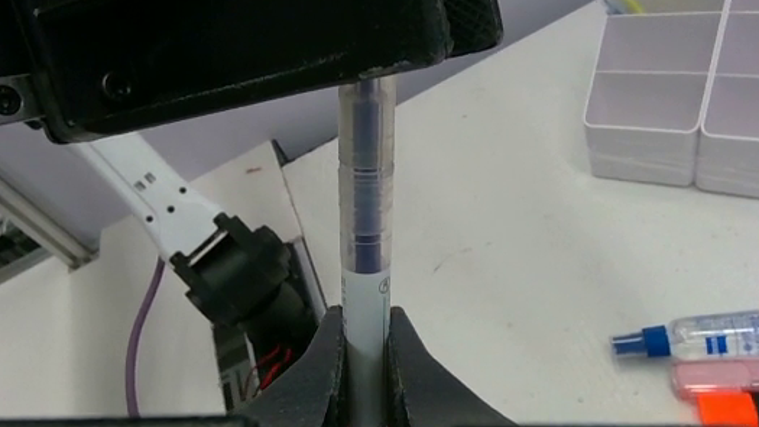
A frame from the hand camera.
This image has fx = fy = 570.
Input: Before grasping the small blue-capped bottle at (733,333), should you move the gripper right? Return a boolean.
Output: True
Input: Before grasping the pink highlighter at (740,379), should you move the gripper right? Return a boolean.
Output: True
Input: What forward advance puts the fingertips level with the pink highlighter at (740,379)?
Output: 9.1 centimeters
Input: What is the forward (approach-axis) distance from the jaw tips to the small blue-capped bottle at (733,333)?
Output: 11.9 centimeters
